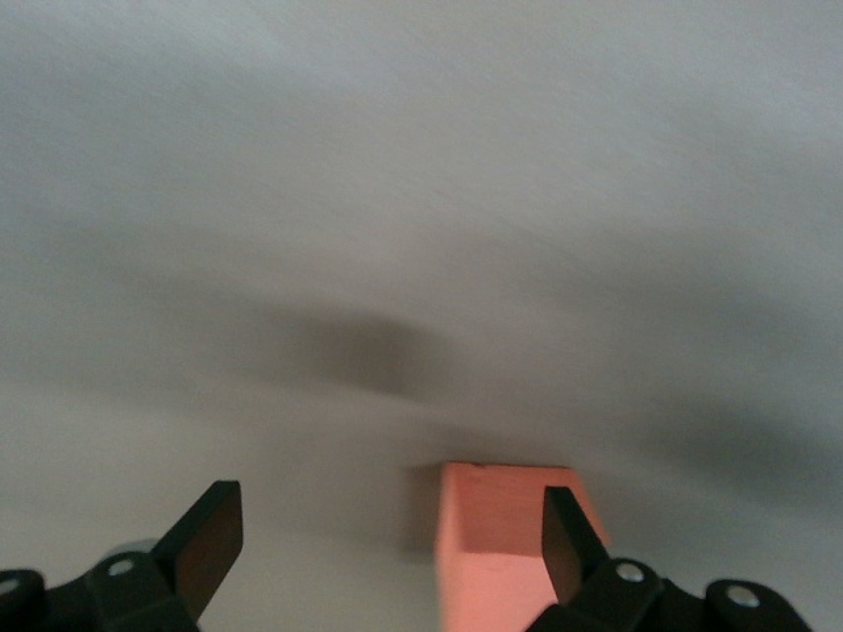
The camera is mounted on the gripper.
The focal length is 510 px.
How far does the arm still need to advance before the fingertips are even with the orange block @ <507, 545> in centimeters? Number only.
2.5
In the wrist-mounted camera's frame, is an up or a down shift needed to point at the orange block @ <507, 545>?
down
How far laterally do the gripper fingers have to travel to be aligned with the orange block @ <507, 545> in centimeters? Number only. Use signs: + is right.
+4.1
